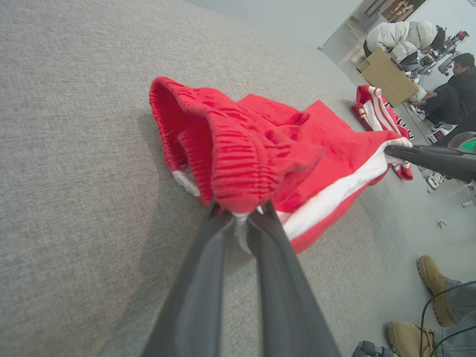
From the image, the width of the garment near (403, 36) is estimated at 40.4 centimeters.
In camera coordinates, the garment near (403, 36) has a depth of 256.8 centimeters.
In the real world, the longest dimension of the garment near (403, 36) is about 67.9 centimeters.
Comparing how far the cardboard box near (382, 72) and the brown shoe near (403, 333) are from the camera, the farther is the cardboard box.
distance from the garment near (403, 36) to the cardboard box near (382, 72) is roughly 55.6 centimeters
